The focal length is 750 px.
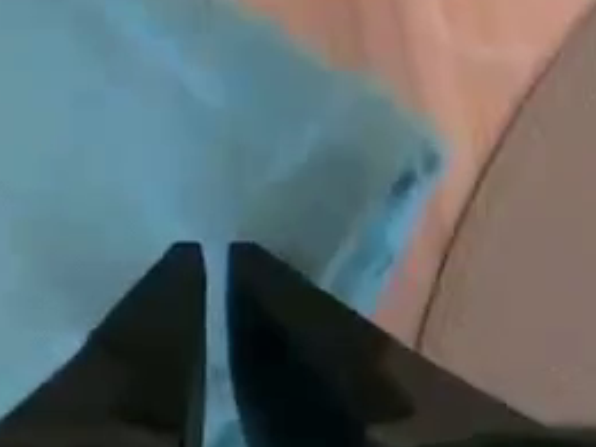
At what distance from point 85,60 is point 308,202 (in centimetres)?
5.2

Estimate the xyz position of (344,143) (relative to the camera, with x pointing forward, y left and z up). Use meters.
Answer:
(0.145, -0.008, 0.015)

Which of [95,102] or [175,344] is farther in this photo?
[95,102]

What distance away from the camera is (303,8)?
0.15 m

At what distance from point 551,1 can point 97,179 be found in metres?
0.10

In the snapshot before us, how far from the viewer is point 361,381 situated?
2.69 inches

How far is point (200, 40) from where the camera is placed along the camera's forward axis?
0.469 feet

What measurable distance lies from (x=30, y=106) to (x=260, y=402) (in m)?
0.09

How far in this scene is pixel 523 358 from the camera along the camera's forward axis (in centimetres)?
14.4

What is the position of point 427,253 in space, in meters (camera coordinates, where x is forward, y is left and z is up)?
(0.146, -0.023, -0.005)

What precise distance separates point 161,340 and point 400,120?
8.7cm

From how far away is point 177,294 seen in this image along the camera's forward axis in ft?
0.27

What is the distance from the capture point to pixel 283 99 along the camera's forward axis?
0.14 m

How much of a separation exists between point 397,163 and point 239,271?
0.198 feet

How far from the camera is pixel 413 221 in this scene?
14.6 centimetres

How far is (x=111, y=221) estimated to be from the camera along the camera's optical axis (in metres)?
0.14

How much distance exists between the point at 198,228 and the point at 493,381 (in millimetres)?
59

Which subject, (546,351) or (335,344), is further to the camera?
(546,351)

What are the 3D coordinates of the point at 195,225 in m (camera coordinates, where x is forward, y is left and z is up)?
(0.140, 0.020, 0.000)

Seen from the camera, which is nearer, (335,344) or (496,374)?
(335,344)

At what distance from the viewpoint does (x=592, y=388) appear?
14.5 cm
